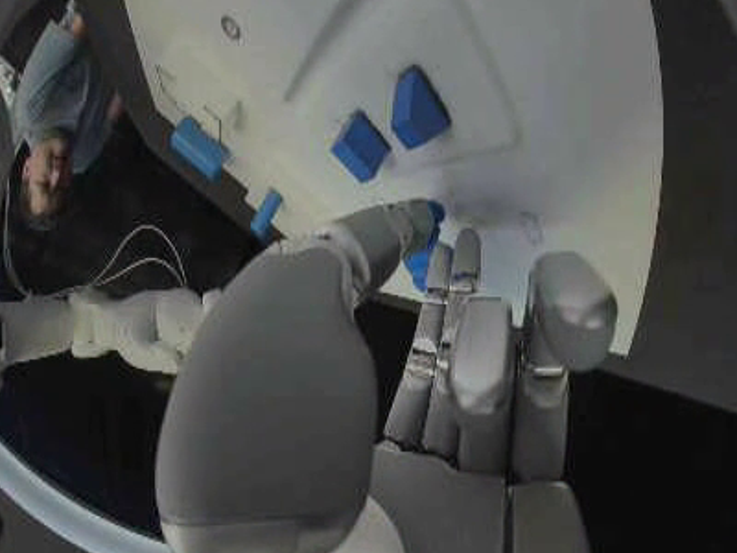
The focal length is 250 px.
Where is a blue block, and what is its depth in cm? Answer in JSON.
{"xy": [419, 115], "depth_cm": 7.3}
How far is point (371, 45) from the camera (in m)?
0.073
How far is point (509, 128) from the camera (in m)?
0.071
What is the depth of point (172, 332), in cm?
30.9
